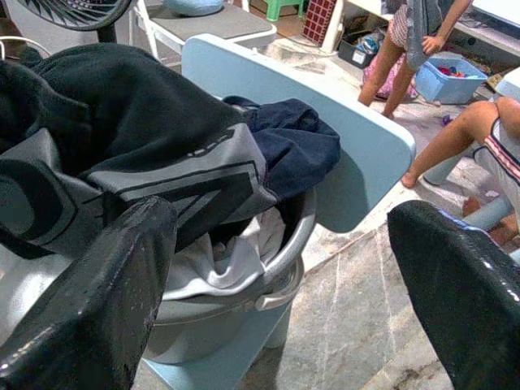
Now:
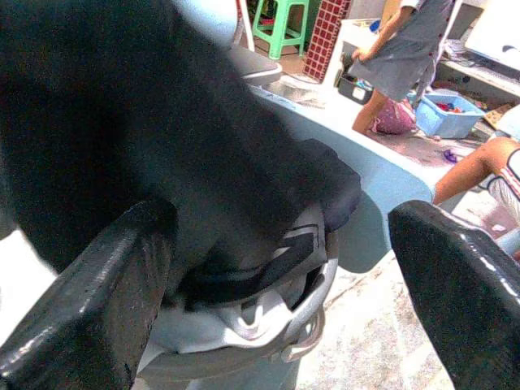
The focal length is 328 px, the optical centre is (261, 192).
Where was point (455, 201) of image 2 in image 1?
[449, 167]
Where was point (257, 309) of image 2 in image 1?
[230, 261]
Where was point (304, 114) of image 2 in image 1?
[287, 73]
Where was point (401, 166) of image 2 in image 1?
[382, 126]
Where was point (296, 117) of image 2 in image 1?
[280, 77]
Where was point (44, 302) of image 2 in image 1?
on the gripper
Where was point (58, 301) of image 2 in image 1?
on the gripper
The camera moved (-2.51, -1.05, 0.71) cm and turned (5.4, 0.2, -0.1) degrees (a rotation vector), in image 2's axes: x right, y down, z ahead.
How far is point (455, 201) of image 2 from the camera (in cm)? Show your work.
Same point in image 1: (449, 167)
Lens distortion: small
Without the rotation = (449, 167) rotated by (-5.4, -0.2, 0.1) degrees = (447, 198)
Disparity in x = 447 − 455 = -8 px, too small to triangulate
Depth by eye ≈ 123.7 cm
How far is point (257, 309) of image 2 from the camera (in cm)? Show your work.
Same point in image 1: (230, 261)
Lens distortion: small
Without the rotation = (230, 261) rotated by (-5.4, -0.2, 0.1) degrees = (228, 294)
Disparity in x = 228 − 257 = -29 px
Pixels from centre = 228 − 261 = -33 px
Depth = (focal length × move right − pixels from centre × move ahead) ÷ disparity = (328 × (-2.51) − (-33) × 0.71) ÷ (-29) = (-823.28 − (-23.43)) ÷ (-29) = -799.85 ÷ (-29) = 27.6 cm
